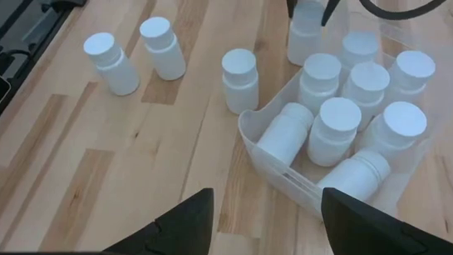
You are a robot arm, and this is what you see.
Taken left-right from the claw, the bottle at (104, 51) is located 16.6 centimeters left.
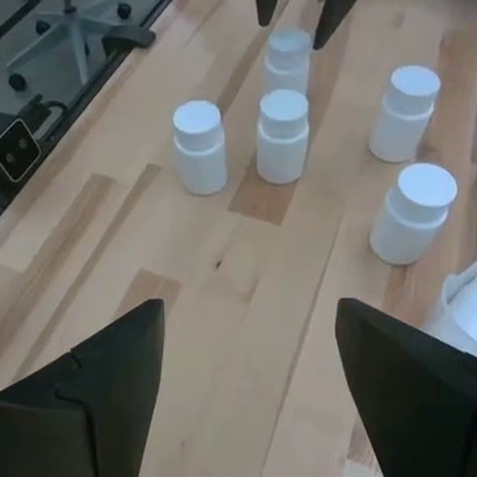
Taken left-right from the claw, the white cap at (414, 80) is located 14.1 centimeters right.
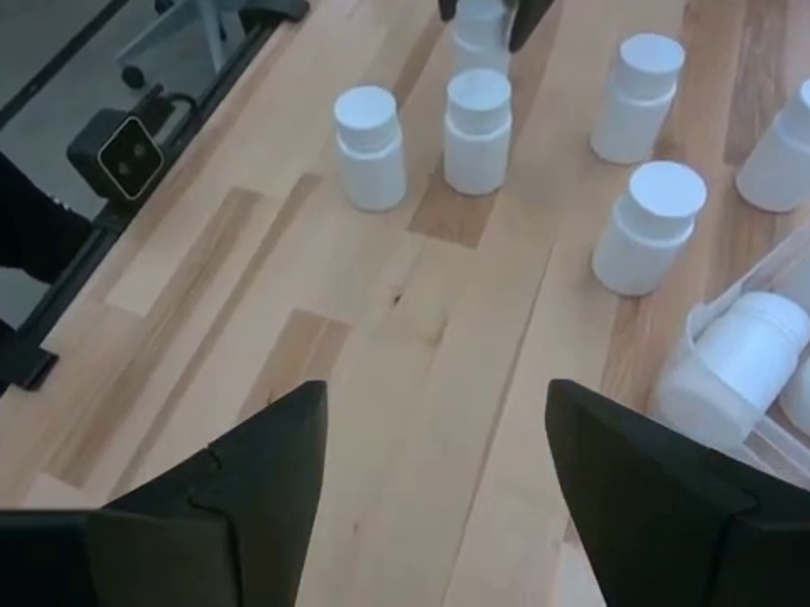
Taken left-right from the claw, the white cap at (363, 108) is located 2.5 centimeters left.
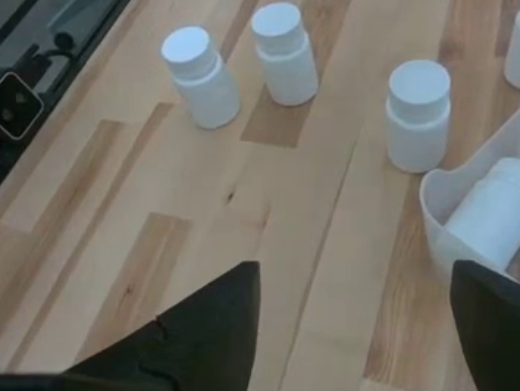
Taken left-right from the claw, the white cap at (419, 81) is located 5.2 centimeters right.
